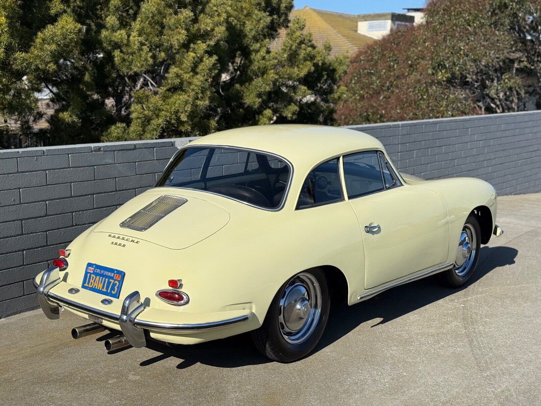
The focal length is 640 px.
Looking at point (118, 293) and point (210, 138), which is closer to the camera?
point (118, 293)

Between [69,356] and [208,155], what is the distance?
6.17 ft

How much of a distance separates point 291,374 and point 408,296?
2.11m

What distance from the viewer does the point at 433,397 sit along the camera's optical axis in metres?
4.13

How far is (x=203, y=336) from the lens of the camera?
3.98 m

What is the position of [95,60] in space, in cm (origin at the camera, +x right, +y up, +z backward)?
(-253, 207, -926)

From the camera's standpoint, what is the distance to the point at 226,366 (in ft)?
14.9

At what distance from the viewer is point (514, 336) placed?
5.16 meters

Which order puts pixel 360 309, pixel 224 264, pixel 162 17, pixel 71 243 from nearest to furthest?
1. pixel 224 264
2. pixel 71 243
3. pixel 360 309
4. pixel 162 17

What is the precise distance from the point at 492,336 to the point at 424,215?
113 cm

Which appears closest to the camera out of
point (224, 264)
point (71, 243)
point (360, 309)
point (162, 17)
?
point (224, 264)

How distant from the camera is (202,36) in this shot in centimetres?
936

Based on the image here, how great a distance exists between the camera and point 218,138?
5.41 meters

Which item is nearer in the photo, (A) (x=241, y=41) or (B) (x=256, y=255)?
(B) (x=256, y=255)

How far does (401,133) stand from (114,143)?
5.27m

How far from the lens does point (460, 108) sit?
16.5 meters

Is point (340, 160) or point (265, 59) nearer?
point (340, 160)

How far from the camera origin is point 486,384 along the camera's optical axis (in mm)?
4316

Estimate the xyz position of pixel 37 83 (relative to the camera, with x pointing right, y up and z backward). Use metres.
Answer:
(-3.09, 1.58, -8.49)

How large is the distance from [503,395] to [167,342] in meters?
2.20

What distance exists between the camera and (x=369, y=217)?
4.99m

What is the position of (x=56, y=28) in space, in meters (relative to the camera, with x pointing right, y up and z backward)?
(-2.63, 2.14, -7.88)

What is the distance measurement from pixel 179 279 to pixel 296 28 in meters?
7.84
